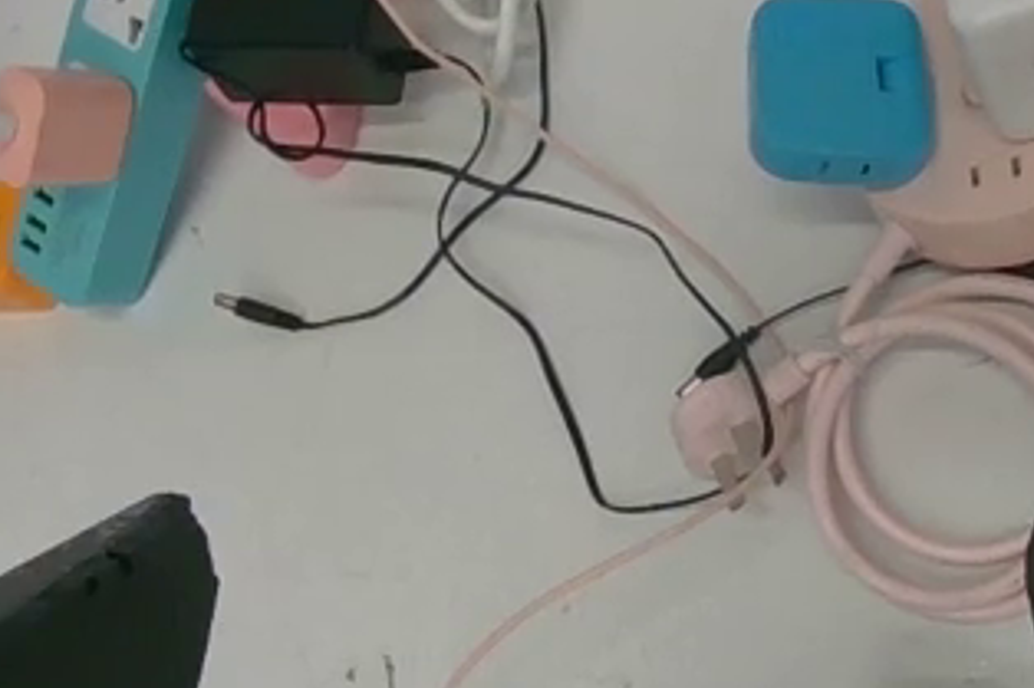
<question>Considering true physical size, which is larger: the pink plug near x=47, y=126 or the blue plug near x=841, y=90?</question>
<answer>the blue plug</answer>
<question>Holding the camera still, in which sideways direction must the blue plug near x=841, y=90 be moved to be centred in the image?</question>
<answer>left</answer>
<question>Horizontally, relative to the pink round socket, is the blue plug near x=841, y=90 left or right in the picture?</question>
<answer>left</answer>
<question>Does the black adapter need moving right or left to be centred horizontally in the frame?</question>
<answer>right</answer>
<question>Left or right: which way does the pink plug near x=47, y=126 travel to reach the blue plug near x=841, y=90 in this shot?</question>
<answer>right</answer>
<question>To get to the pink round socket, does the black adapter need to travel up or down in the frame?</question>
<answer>down</answer>
